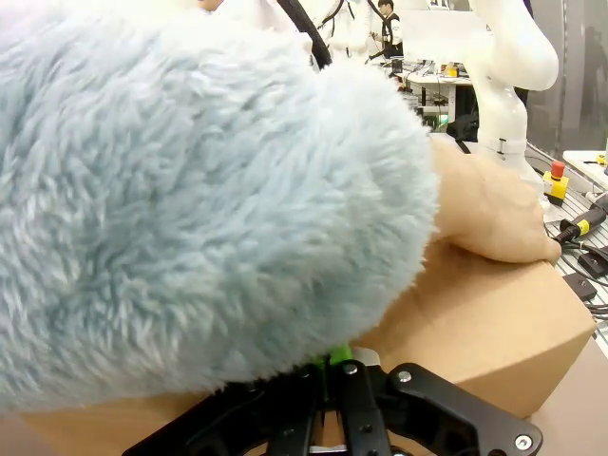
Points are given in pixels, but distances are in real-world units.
> Judging from the image, how far is the spot at column 576, row 386 from the spot at column 470, row 32? Reply in plain English.
It comes to 221 cm.
> Checking: how far is the spot at column 458, row 258 from my camera right now? Reply in plain English.
It's roughly 21 cm from the lens.
> Compute the depth of the spot at column 470, row 32 in camera coordinates. Reply in plain English.
About 172 cm.
> What depth does the camera see the spot at column 437, row 76 at? Reply in plain English.
200 cm from the camera.
